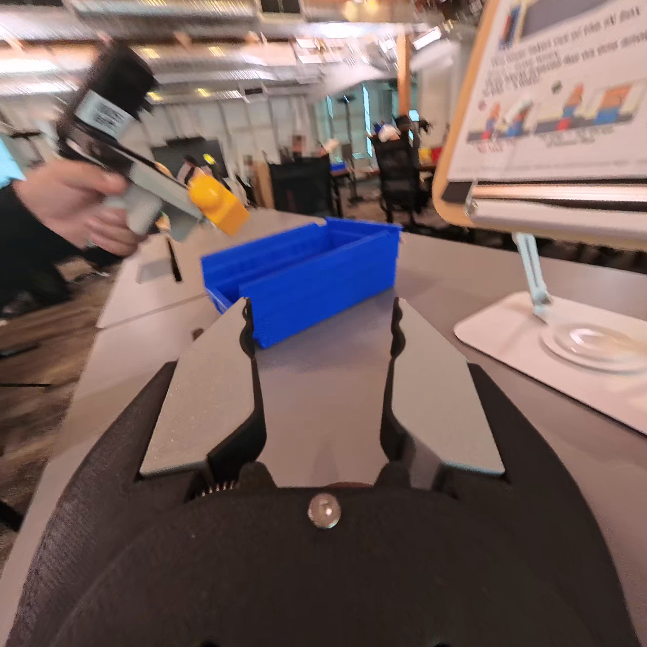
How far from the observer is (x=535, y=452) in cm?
6.4

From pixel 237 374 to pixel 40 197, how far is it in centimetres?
32.5

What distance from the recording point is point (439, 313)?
0.388 metres

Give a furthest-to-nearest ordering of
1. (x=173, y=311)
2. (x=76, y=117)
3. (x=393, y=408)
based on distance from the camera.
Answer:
1. (x=173, y=311)
2. (x=76, y=117)
3. (x=393, y=408)

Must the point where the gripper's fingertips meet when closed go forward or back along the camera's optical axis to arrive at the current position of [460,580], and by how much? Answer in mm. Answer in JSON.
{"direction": "back", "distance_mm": 111}

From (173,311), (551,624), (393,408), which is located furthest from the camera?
(173,311)

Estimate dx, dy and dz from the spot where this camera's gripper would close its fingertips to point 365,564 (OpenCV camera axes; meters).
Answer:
(0.007, 0.053, -0.109)

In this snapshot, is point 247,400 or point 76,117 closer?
point 247,400

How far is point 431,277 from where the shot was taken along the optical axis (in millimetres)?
491

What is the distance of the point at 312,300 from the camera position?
39.2 cm

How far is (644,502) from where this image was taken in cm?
17.0

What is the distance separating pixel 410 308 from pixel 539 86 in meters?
0.256

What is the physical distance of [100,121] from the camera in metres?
0.274

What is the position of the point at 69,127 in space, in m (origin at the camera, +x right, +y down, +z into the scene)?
(-0.234, -0.181, 0.250)

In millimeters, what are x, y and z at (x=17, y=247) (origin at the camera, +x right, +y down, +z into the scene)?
(-298, -74, 264)

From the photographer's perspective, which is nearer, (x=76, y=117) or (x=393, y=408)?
(x=393, y=408)

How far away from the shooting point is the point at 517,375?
0.272 metres

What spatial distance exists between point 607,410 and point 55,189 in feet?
1.713

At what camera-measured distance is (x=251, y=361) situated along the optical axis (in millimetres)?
91

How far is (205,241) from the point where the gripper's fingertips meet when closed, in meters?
1.129

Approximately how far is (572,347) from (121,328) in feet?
2.242

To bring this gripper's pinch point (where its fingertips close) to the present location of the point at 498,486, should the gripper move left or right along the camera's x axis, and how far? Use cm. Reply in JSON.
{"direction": "right", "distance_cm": 3.7}

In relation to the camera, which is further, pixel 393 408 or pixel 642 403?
pixel 642 403

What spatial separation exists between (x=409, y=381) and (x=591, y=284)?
1.562 feet

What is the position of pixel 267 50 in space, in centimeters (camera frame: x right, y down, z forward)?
(-102.8, -499.9, 497.5)

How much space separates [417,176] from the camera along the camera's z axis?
8.184 feet

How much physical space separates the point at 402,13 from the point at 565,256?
193.71 inches
